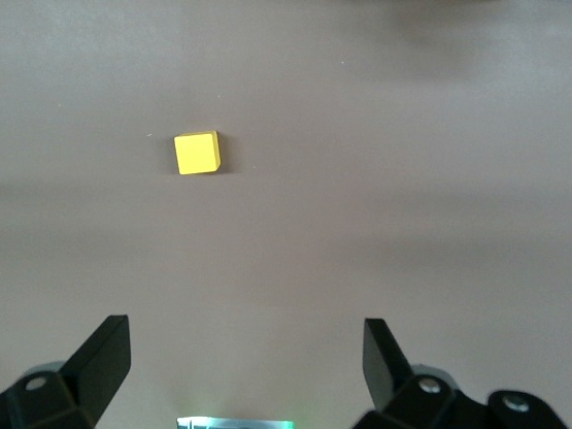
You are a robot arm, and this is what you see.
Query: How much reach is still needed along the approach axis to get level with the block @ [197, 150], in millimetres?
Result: ~358 millimetres
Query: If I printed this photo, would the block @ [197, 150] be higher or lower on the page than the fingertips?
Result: higher
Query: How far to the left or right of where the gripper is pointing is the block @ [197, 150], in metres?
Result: left 0.088 metres
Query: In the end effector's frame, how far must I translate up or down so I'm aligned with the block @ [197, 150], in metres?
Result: up 0.061 metres
